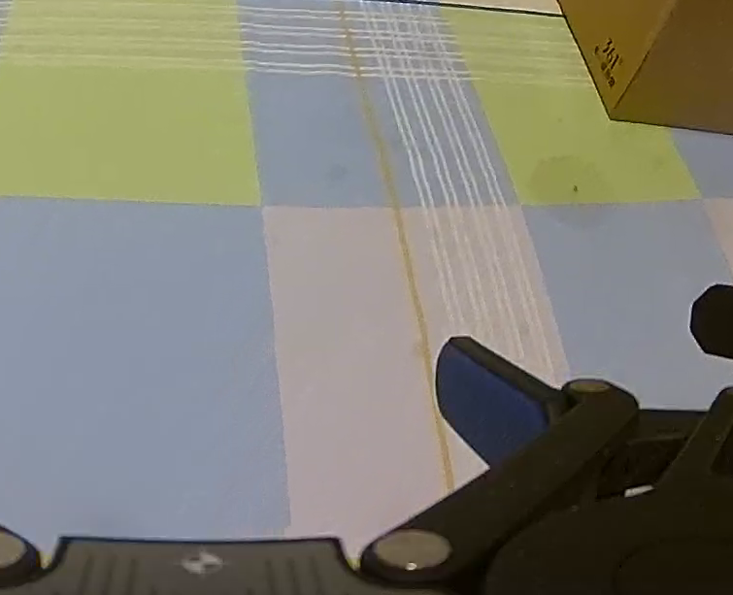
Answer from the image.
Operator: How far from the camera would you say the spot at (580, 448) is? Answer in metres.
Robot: roughly 0.087 metres
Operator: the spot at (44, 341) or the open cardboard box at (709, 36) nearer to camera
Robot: the spot at (44, 341)
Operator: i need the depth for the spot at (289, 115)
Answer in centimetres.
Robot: roughly 39.1 centimetres
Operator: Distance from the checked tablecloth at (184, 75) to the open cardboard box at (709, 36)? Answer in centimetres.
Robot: roughly 32.6 centimetres
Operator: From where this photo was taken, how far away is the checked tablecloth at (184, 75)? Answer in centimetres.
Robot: roughly 38.7 centimetres
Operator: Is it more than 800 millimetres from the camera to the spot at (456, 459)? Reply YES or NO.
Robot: NO
